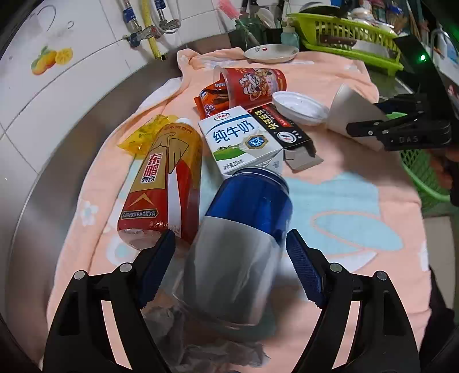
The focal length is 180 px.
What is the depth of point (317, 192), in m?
0.172
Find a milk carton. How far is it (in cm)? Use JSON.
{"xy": [241, 140], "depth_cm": 17.9}
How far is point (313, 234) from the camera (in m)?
0.149
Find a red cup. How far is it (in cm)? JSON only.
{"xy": [252, 83], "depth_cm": 24.1}
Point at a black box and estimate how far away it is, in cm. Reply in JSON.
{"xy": [281, 129], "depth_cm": 21.1}
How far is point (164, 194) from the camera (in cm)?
13.0
